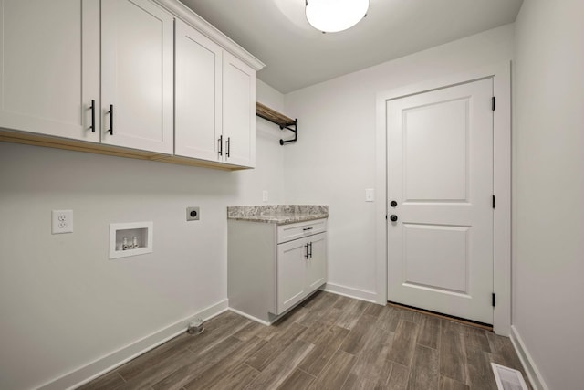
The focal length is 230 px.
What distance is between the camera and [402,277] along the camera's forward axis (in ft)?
7.32

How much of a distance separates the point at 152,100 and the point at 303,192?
1.85 m

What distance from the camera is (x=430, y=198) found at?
2.09 metres

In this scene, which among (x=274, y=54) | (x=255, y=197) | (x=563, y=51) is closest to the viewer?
(x=563, y=51)

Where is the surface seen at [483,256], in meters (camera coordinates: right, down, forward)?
(1.58, 0.51, 1.88)

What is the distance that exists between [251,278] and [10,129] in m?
1.70

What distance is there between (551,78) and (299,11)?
5.15ft

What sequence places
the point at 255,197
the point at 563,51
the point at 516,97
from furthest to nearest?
the point at 255,197
the point at 516,97
the point at 563,51

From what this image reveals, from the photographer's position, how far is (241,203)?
2.43 metres

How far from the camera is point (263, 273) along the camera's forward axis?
1956mm

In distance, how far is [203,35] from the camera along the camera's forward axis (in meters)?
1.65

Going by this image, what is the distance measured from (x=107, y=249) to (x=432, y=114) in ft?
9.06

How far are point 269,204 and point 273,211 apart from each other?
0.10 metres

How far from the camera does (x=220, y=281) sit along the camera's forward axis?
7.13 ft

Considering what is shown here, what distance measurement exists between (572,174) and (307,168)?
2.10 m

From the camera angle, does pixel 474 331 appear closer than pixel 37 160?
No

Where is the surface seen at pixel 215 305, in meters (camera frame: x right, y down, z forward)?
(-0.70, 1.02, 2.10)

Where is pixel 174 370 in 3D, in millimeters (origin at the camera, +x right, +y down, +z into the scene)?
(-740, 1105, 1435)

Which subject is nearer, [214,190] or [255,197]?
[214,190]

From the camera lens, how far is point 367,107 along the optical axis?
2424 mm

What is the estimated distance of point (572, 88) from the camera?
3.35 feet

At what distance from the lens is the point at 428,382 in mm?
1334
